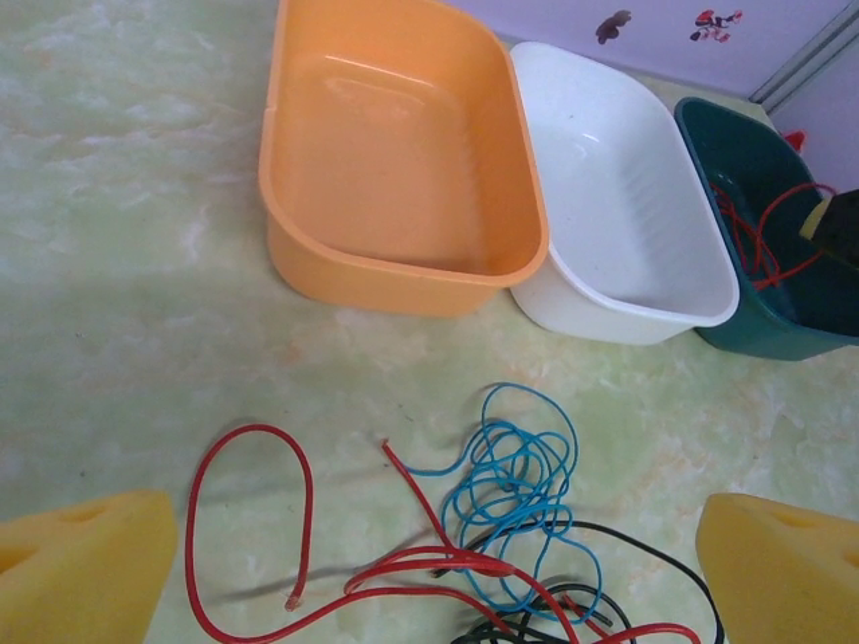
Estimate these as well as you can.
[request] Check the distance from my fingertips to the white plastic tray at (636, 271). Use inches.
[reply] The gap is 15.0in.
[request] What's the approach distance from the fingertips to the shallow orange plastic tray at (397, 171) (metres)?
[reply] 0.312m.
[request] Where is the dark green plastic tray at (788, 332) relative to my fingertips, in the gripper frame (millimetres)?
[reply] It's 251mm right, 117mm down and 259mm forward in the gripper's frame.
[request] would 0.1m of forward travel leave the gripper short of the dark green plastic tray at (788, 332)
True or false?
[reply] true
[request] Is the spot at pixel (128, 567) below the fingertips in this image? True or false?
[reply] True.
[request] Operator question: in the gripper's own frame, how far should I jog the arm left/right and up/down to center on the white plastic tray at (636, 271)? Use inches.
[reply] Aligning the claw with the white plastic tray at (636, 271) in the gripper's frame takes 6.4in right and 4.0in down.
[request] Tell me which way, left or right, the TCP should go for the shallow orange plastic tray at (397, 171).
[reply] Left, that's it.
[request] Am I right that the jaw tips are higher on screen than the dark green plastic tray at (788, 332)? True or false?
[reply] False.
